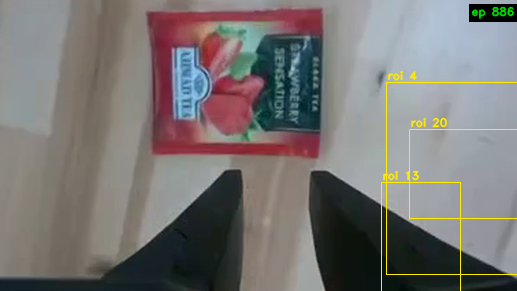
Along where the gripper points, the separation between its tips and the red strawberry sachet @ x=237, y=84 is 0.090 metres.
